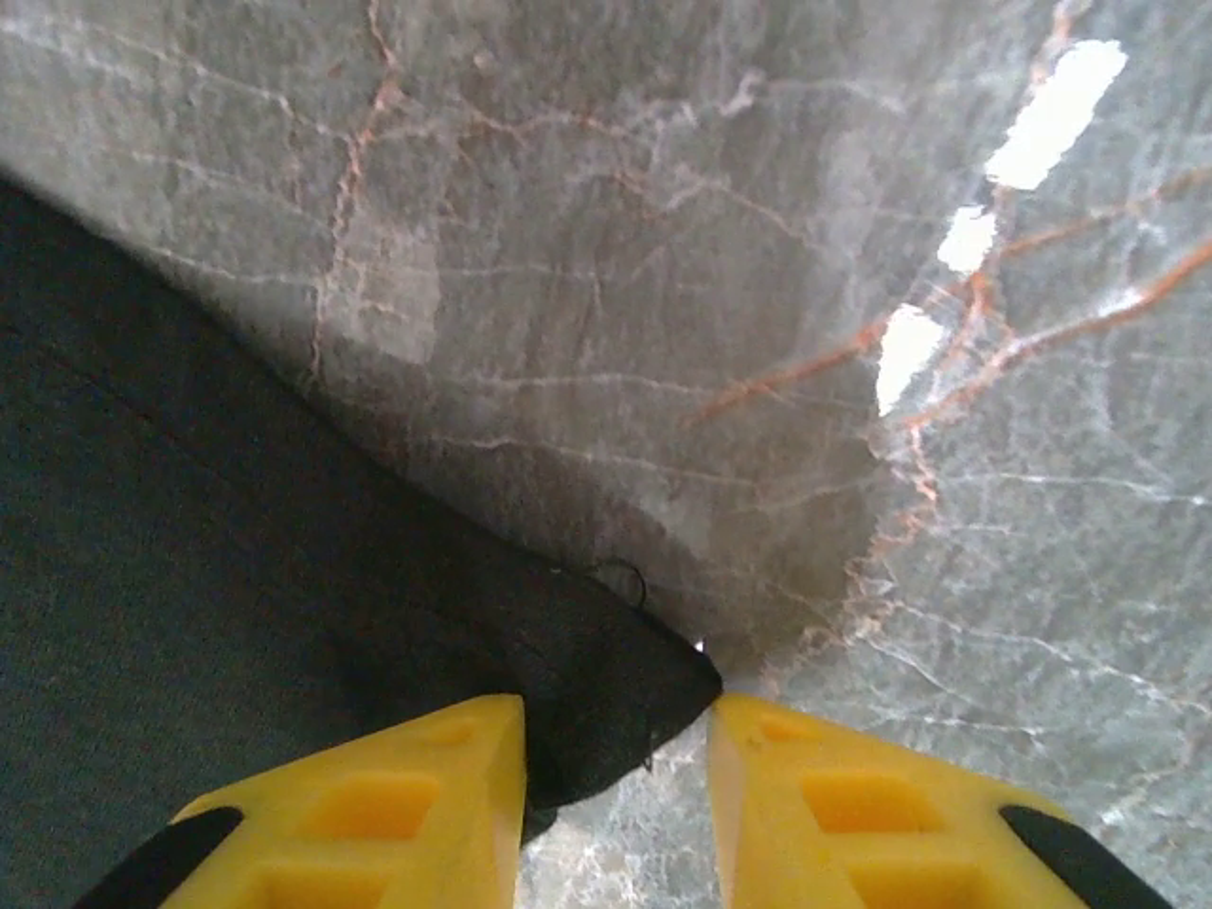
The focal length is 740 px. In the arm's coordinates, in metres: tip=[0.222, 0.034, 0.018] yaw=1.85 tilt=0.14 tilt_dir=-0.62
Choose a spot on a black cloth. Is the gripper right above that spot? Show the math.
Black cloth: at (233, 597)
Going straight down, the gripper lands at: (616, 726)
Offset right in the image ~ -0.046 m
Offset up in the image ~ 0.018 m
Image right, in the arm's axes = (cos(yaw), sin(yaw)) = (cos(1.85), sin(1.85)) = (-0.276, 0.961)
Image up, in the arm's axes = (-sin(yaw), cos(yaw)) = (-0.961, -0.276)
Move = offset right * image right + offset up * image up = -0.046 * (-0.276, 0.961) + 0.018 * (-0.961, -0.276) = (-0.005, -0.049) m
Goal = tip + move = (0.222, 0.034) + (-0.005, -0.049) = (0.217, -0.015) m
Distance to move = sqrt((-0.005)**2 + (-0.049)**2) = 0.049 m
Lined up (within 0.02 m)? 0.049 >= 0.02, so no
